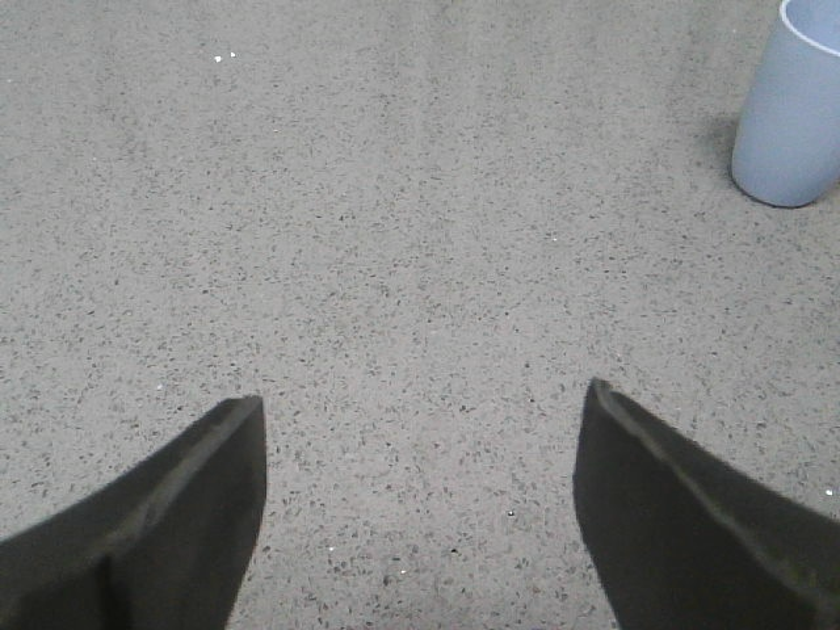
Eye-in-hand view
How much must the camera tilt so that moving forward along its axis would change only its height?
38°

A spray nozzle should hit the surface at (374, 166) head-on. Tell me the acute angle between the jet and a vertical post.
0°

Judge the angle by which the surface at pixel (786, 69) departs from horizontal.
83°

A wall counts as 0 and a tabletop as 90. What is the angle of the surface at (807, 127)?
7°

